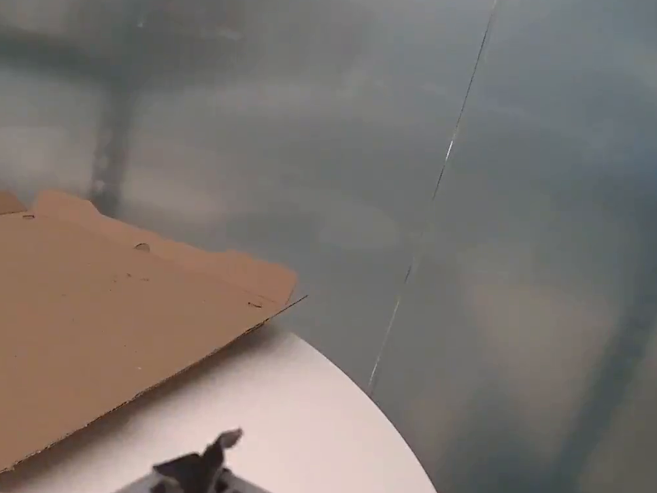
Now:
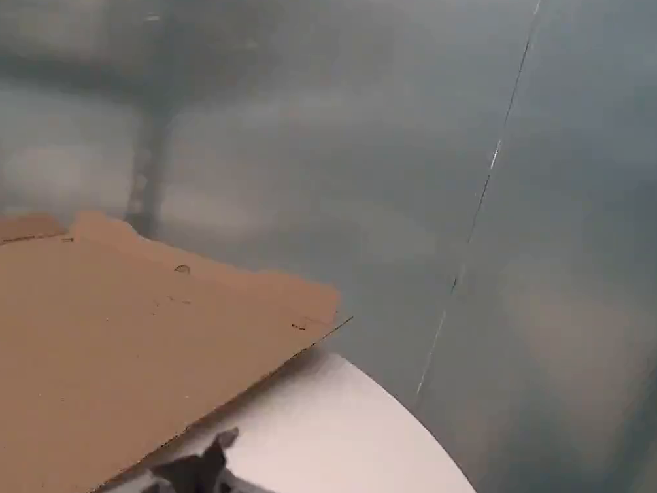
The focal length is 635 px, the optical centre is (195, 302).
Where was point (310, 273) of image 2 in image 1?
[271, 258]
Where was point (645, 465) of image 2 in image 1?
[596, 454]
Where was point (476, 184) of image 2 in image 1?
[435, 173]
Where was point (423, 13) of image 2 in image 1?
[387, 2]
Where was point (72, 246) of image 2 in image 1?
[33, 225]
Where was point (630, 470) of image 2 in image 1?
[581, 458]
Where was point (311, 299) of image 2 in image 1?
[269, 281]
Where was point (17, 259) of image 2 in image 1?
out of view
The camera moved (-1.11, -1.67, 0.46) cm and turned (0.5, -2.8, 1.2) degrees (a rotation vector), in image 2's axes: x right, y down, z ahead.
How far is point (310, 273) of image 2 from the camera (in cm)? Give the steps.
Same point in image 1: (271, 258)
Lens distortion: small
Corrected for the turn = (271, 258) rotated by (-0.5, 2.8, -1.2) degrees = (302, 261)
Disparity in y = 261 - 273 = -12 px
Pixels from centre = 261 - 302 = -41 px
Depth = (focal length * move down - pixels from centre * move ahead) / disparity = (635 * (-1.67) - (-41) * 0.46) / (-12) = (-1060.45 - (-18.86)) / (-12) = -1041.59 / (-12) = 86.8 cm
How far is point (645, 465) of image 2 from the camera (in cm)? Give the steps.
Same point in image 1: (596, 454)
Lens distortion: too large to triangulate
Depth ~ 79.1 cm
